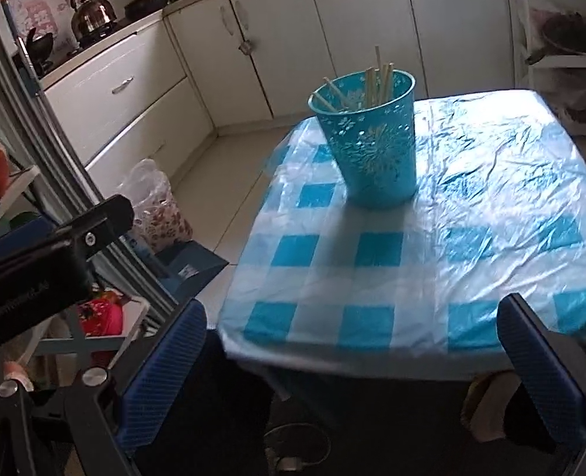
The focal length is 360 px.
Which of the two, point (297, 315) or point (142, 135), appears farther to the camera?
point (142, 135)

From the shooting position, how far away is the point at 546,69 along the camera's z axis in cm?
83.9

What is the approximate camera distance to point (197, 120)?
1746 mm

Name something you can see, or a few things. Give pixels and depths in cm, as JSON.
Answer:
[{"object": "small table", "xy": [498, 230], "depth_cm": 38.1}, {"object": "turquoise perforated basket", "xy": [372, 138], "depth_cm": 39.6}]

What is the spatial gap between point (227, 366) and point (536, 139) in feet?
1.861

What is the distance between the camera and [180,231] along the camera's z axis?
1293mm

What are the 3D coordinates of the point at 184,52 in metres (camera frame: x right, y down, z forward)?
(-0.571, -0.884, 1.551)

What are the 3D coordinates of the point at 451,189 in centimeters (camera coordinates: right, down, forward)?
(21.7, -6.4, 45.9)

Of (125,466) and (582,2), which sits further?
(582,2)

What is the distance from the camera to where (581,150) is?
0.893m

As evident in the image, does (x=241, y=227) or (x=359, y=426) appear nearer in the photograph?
(x=359, y=426)

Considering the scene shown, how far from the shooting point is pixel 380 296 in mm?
382

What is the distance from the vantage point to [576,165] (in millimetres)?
388

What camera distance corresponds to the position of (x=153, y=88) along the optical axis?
1459mm

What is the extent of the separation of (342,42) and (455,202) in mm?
1122

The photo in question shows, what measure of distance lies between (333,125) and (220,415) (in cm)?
36.2

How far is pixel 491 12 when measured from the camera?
3.144 feet

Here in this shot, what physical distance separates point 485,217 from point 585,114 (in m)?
0.984
